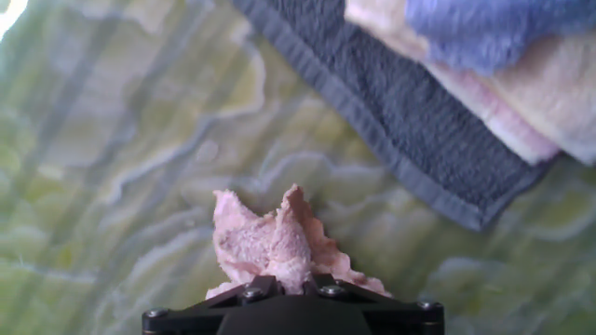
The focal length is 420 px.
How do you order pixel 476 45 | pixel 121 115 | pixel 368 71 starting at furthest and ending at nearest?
pixel 121 115 → pixel 368 71 → pixel 476 45

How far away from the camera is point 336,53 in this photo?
24.7 cm

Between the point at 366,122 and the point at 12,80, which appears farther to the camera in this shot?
the point at 12,80

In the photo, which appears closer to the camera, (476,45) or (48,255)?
(476,45)

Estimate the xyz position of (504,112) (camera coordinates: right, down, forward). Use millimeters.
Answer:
(111, -28, 231)

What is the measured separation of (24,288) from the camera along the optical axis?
0.958ft

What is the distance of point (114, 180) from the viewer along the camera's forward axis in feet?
0.905

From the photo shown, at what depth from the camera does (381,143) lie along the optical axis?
253 mm

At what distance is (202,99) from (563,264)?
247 millimetres

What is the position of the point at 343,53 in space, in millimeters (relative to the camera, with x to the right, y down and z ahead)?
(25, -65, 246)

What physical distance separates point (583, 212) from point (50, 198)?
338 millimetres

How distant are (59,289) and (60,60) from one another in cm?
15.4

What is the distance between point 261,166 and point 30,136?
153 mm

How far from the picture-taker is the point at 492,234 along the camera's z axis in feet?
0.860

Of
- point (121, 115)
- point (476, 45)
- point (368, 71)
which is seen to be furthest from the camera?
point (121, 115)

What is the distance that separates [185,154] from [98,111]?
0.203ft

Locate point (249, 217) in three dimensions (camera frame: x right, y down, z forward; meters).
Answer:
(-0.027, 0.028, 0.217)

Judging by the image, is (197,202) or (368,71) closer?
(368,71)

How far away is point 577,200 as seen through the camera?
0.255 metres

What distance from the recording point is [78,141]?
0.898 feet

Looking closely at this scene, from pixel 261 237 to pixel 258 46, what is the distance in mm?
120

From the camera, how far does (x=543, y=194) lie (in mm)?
256

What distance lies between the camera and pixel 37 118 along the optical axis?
10.77 inches
